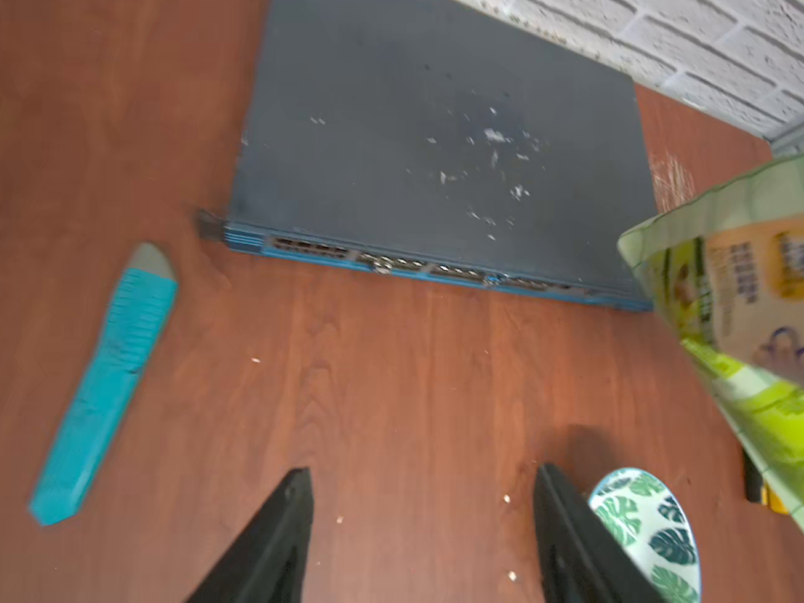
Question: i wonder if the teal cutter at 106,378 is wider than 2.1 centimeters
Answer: yes

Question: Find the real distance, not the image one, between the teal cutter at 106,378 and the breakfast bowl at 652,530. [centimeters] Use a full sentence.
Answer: The actual distance between the teal cutter at 106,378 and the breakfast bowl at 652,530 is close to 43.1 centimeters.

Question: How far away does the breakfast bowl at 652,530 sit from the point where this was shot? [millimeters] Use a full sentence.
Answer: The estimated depth of the breakfast bowl at 652,530 from the camera is 353 millimeters.

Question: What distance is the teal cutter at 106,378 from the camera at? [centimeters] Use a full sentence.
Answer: The camera sees the teal cutter at 106,378 at a depth of 25.8 centimeters.

